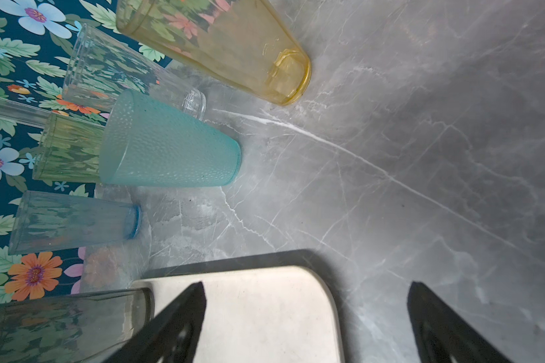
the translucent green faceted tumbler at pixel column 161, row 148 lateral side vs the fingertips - left
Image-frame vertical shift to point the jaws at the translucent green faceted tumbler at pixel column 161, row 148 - up
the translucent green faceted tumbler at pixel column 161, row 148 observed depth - 18.9 centimeters
